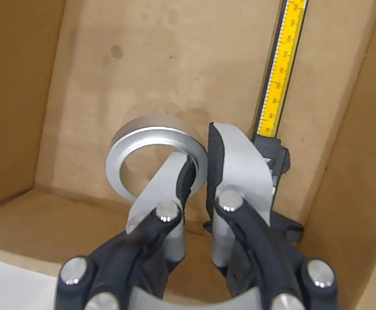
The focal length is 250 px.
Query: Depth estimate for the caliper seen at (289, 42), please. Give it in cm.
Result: 14.9cm
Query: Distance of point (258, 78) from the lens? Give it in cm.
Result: 15.9cm
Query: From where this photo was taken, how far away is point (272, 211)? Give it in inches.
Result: 6.9in
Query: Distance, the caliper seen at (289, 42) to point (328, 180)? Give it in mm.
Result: 96mm
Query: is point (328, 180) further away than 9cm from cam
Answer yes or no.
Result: yes
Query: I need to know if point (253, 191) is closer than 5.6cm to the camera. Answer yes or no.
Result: no
